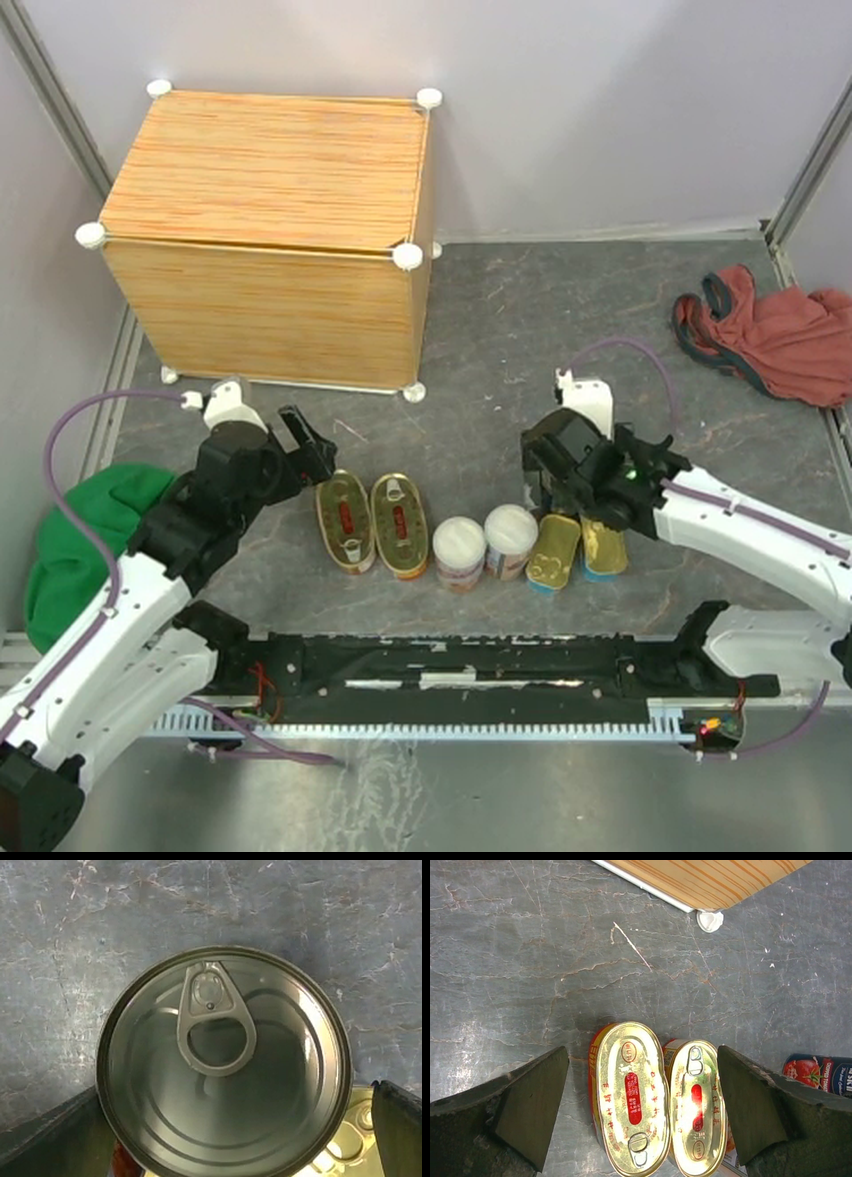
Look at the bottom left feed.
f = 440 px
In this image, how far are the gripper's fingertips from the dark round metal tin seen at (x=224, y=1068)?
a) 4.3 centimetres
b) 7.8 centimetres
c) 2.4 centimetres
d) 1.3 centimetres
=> c
